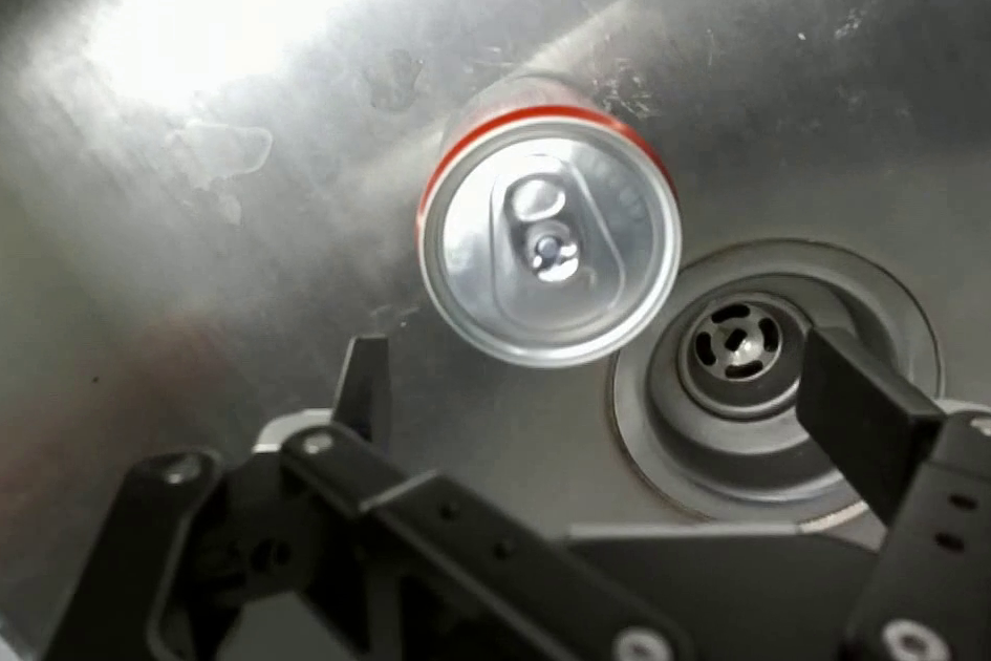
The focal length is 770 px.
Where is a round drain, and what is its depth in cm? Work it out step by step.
Pixel: (720, 449)
Endpoints: (688, 510), (856, 255)
Apparent size = sqrt((856 - 688)^2 + (510 - 255)^2) = 305 px
True size ≈ 10.5 cm
Depth = focal length * true size / apparent size = 770 * 10.5 / 305 = 26.5 cm
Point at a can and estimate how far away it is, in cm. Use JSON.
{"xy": [548, 218], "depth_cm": 16.2}
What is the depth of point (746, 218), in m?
0.25
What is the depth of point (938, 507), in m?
0.09
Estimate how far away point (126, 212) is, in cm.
25.4
